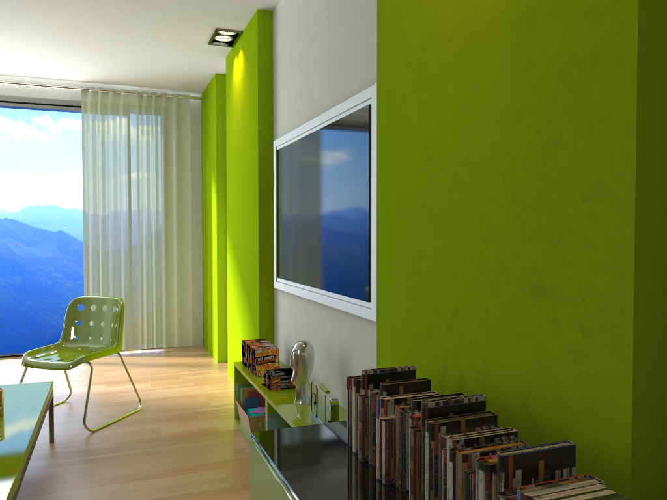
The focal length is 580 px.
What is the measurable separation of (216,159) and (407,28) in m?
3.63

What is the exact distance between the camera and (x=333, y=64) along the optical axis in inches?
108

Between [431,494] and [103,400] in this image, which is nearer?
[431,494]

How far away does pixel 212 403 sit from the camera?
4.04 m

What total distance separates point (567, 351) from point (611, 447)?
202mm

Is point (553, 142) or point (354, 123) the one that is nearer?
point (553, 142)

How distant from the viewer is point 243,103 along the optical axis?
13.6 ft

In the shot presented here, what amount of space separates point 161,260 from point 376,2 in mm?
4169

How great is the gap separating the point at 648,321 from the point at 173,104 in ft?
17.9

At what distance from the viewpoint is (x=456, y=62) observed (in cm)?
160

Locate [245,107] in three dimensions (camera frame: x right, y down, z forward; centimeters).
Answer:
(-62, -100, 407)

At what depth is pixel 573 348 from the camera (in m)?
1.20

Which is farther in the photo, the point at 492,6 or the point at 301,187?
the point at 301,187

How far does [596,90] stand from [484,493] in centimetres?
80

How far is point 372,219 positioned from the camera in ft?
7.52

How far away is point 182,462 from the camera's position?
300 centimetres

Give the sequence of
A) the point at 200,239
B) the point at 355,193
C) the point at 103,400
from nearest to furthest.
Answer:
1. the point at 355,193
2. the point at 103,400
3. the point at 200,239

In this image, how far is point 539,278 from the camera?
4.26 ft

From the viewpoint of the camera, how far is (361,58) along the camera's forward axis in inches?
96.3

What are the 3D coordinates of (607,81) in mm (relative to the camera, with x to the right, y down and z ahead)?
(528, -326, 1114)

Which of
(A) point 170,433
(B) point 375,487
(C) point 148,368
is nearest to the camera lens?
(B) point 375,487

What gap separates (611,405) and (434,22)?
1159 millimetres

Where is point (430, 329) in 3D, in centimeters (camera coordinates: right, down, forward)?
(29, 24, 175)
